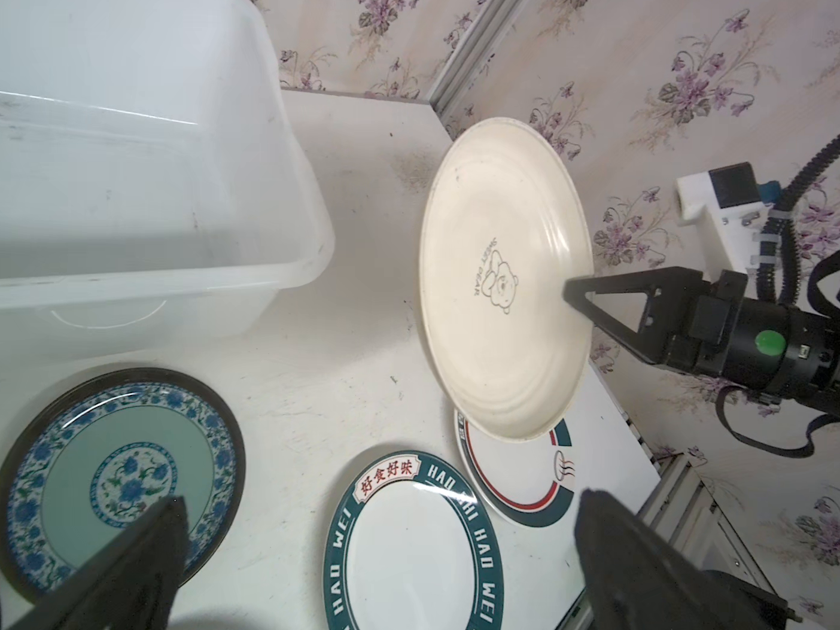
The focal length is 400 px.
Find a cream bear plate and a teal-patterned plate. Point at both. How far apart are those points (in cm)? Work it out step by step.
Cream bear plate: pixel (503, 227), depth ≈ 29.1 cm
Teal-patterned plate: pixel (136, 439), depth ≈ 30.6 cm
Offset in the image plane ≈ 31.2 cm
Depth offset = 30.6 - 29.1 = 1.5 cm
Total distance = √(offset in the image plane² + depth offset²) = √(31.2² + 1.5²) = 31.2 cm
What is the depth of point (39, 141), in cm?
37.4
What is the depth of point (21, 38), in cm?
35.0
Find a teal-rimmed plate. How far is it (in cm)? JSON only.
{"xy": [411, 566], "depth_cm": 36.3}
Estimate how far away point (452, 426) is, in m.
0.457
